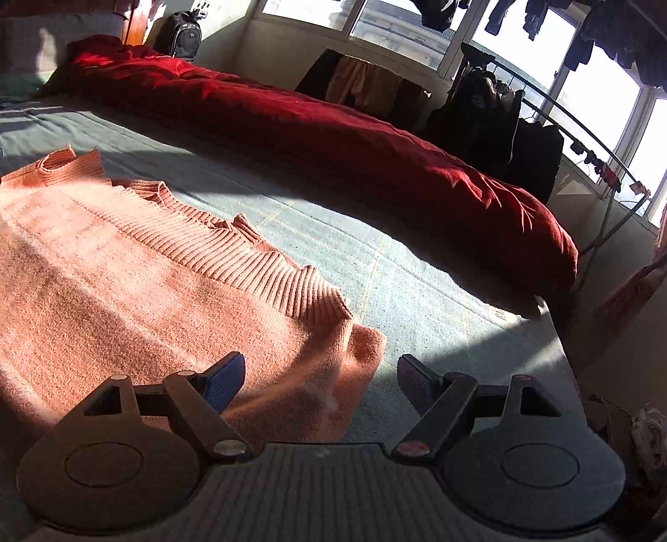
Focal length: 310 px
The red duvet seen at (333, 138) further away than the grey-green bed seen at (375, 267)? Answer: Yes.
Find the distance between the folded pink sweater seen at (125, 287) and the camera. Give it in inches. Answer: About 8.1 in.
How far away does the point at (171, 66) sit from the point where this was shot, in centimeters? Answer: About 80.3 cm.
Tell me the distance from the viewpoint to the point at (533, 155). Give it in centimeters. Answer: About 132.8 cm.
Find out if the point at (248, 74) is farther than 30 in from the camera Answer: Yes.
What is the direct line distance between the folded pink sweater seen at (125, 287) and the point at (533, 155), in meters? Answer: About 1.892 m.
